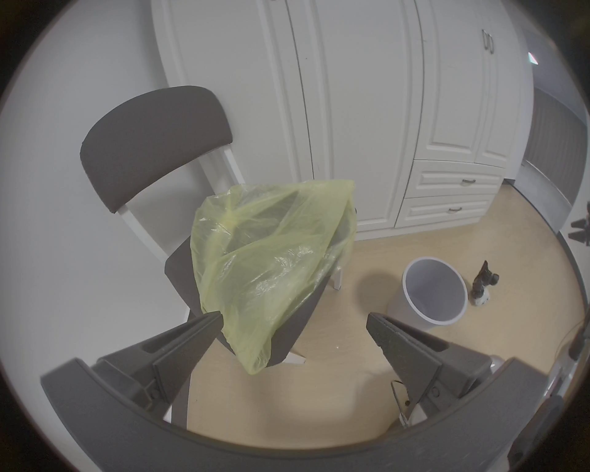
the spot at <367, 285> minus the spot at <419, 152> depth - 194 millimeters.
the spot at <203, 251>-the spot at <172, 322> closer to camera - The spot at <203, 251>.
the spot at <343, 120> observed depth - 412 millimeters.
